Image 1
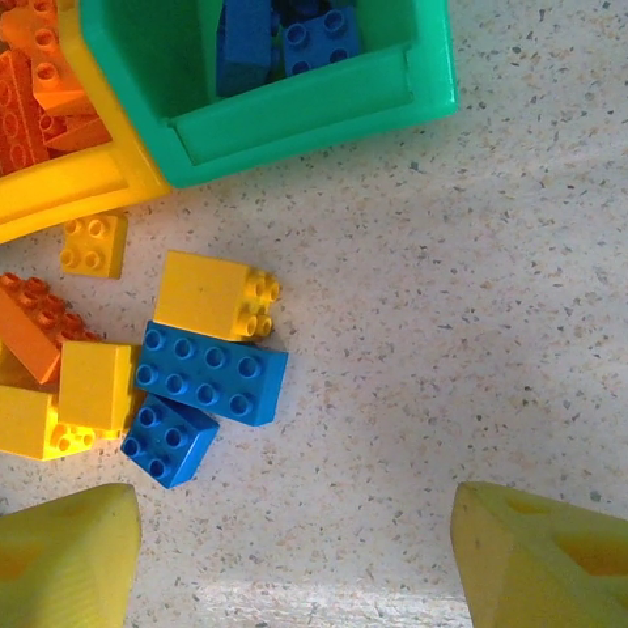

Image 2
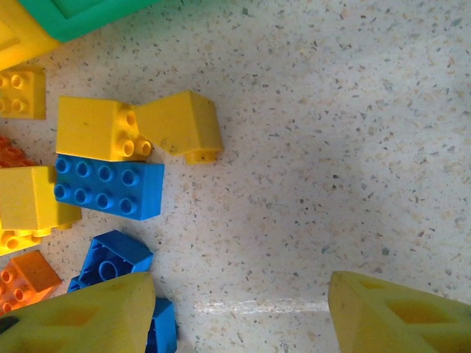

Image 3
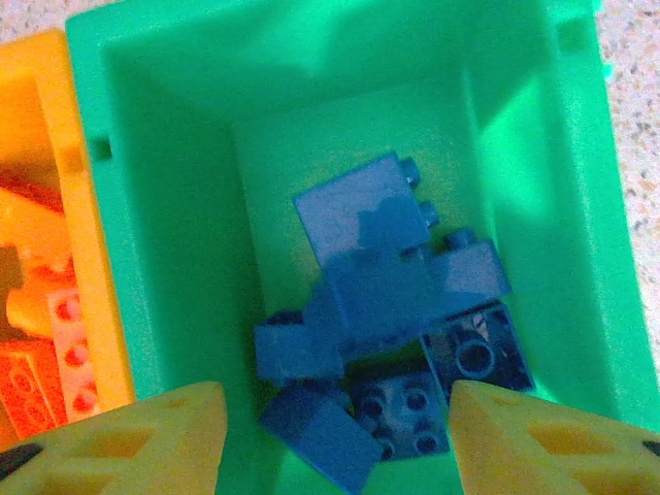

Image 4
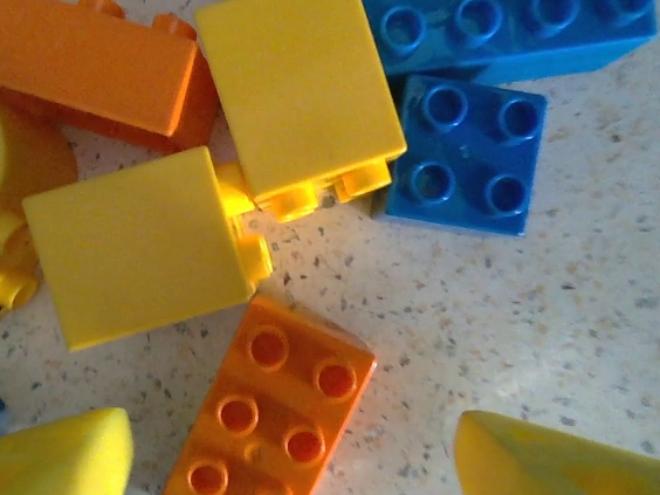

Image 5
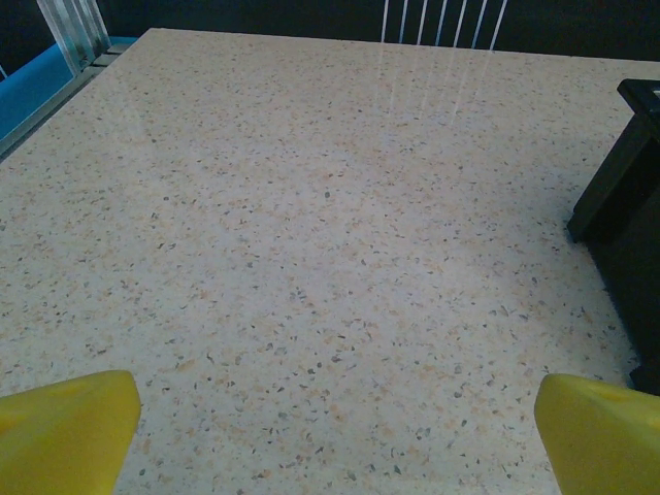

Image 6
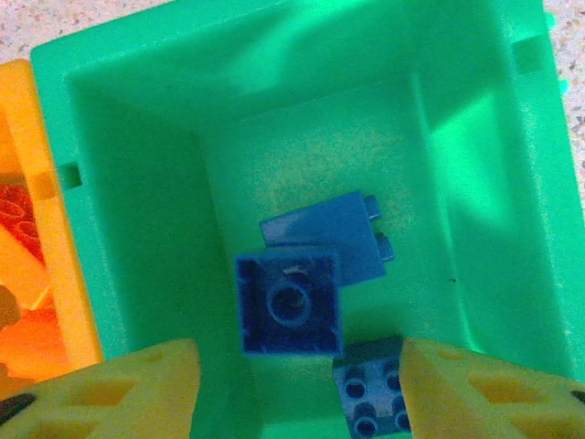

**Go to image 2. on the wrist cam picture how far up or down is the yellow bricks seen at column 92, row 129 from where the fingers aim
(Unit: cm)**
2.9 centimeters up

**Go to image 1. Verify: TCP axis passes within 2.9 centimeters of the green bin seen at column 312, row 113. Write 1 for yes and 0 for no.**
0

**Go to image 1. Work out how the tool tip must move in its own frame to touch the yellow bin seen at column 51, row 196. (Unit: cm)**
11.0 centimeters to the left, then 1.9 centimeters up, then 16.5 centimeters forward

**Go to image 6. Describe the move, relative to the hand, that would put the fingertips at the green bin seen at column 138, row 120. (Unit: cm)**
5.3 centimeters to the left, then 5.1 centimeters up, then 5.1 centimeters forward

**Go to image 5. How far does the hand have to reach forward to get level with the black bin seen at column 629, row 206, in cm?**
11.3 centimeters

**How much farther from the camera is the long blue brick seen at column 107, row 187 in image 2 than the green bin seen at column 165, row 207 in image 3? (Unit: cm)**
5.1 centimeters

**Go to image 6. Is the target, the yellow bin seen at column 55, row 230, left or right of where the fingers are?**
Left

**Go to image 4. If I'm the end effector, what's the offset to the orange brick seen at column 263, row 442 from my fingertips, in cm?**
0.6 centimeters to the left, then 0.9 centimeters down, then 0.6 centimeters forward

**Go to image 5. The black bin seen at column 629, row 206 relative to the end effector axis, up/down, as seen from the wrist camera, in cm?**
0.4 centimeters up

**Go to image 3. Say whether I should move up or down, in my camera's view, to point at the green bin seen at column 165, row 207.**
Up

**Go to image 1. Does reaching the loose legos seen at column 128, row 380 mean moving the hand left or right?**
Left

